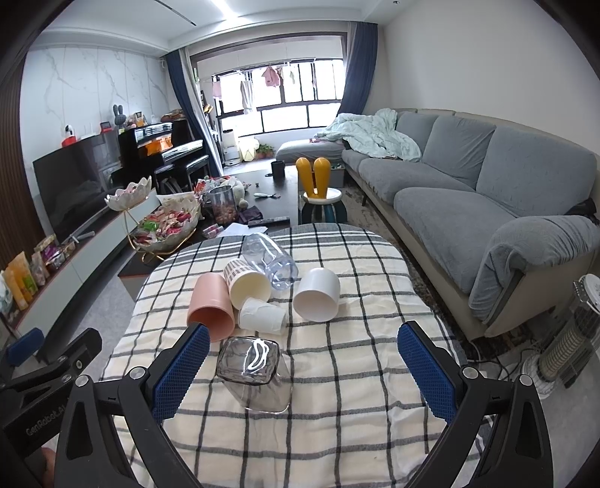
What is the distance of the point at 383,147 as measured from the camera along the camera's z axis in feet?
5.915

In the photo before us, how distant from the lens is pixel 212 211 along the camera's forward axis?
3.005 ft

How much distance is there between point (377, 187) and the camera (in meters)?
1.305

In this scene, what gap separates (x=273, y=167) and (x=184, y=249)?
1005mm

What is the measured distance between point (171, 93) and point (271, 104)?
6.478 ft

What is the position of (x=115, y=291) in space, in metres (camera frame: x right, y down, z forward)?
(-1.347, 0.235, 1.241)

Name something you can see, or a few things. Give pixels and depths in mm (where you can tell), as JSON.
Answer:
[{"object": "checked tablecloth", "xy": [338, 394], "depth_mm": 248}, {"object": "small white paper cup", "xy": [263, 315], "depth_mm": 321}, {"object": "clear tumbler", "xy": [271, 260]}, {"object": "pink cup", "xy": [211, 306], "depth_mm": 301}, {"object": "grey sofa", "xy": [469, 195], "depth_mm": 958}, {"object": "heater", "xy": [566, 338]}]

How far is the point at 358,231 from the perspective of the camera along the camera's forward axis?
0.559 meters

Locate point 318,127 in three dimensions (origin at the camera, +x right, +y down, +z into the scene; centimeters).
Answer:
(30.8, -264.1, 416.2)

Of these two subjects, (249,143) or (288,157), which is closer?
(288,157)

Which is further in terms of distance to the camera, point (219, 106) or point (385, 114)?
point (219, 106)

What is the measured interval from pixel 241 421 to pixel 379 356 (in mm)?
200

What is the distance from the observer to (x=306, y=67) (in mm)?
3295

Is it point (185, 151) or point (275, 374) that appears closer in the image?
point (275, 374)

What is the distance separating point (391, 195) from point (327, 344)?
41.69 inches

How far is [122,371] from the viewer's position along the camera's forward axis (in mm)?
267

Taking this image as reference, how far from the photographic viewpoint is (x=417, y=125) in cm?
174.6

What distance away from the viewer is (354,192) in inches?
85.65
